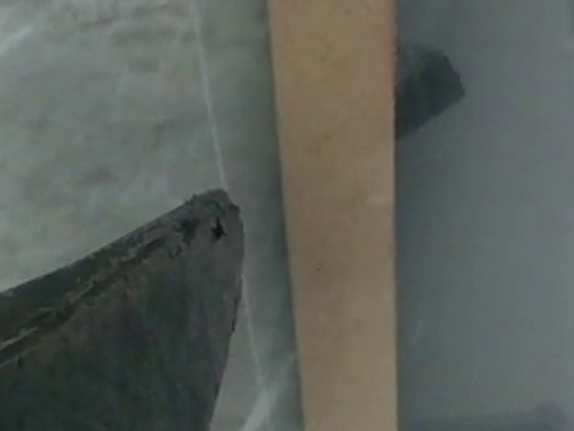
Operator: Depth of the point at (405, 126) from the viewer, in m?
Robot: around 0.182 meters
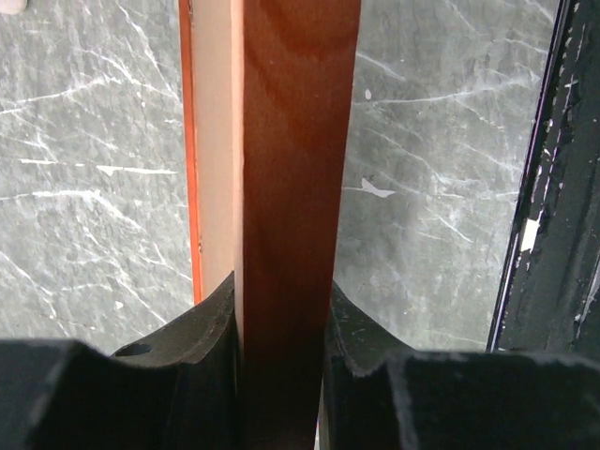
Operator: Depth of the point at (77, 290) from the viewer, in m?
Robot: around 0.529 meters
